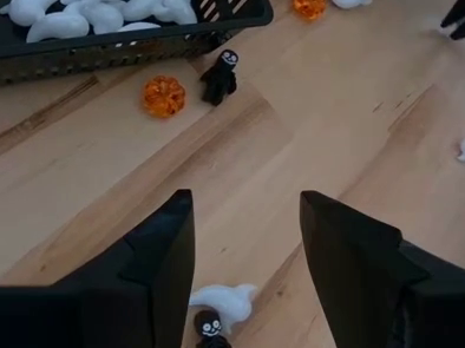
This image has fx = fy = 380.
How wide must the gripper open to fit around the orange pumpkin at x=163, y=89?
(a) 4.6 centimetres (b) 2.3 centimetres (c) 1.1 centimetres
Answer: (b) 2.3 centimetres
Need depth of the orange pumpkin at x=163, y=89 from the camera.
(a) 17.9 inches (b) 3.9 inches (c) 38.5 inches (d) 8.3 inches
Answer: (d) 8.3 inches
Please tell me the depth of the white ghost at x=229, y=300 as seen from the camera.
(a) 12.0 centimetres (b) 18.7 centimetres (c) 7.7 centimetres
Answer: (b) 18.7 centimetres
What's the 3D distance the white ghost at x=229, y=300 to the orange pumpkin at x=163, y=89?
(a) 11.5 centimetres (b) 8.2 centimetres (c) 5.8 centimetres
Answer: (a) 11.5 centimetres
